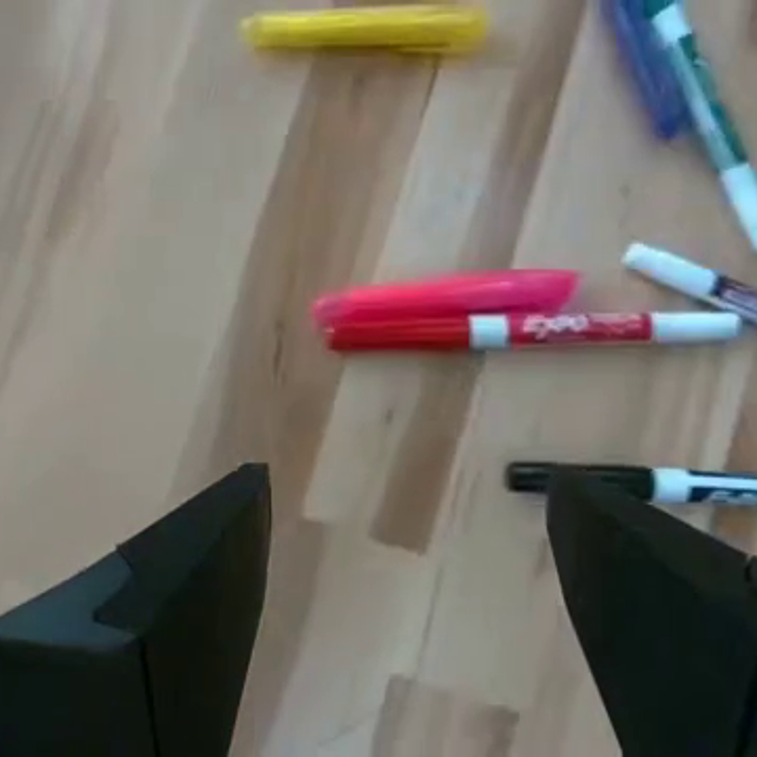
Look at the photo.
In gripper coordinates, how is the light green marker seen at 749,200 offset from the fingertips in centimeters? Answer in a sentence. From the current fingertip position, the light green marker seen at 749,200 is reached by moving 12.2cm right, 3.6cm up and 14.1cm forward.
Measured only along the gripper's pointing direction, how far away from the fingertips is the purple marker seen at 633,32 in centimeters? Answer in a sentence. The approach-axis offset between the TCP and the purple marker seen at 633,32 is 16.8cm.
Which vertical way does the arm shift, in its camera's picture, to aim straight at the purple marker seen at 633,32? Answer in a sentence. In my own camera frame, to point at the purple marker seen at 633,32 I have to go up.
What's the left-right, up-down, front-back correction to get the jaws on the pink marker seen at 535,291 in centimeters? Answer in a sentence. From the current fingertip position, the pink marker seen at 535,291 is reached by moving 4.7cm right, 0.8cm up and 12.6cm forward.
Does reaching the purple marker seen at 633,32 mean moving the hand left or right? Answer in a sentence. Horizontally, the purple marker seen at 633,32 is offset from the gripper to the right.
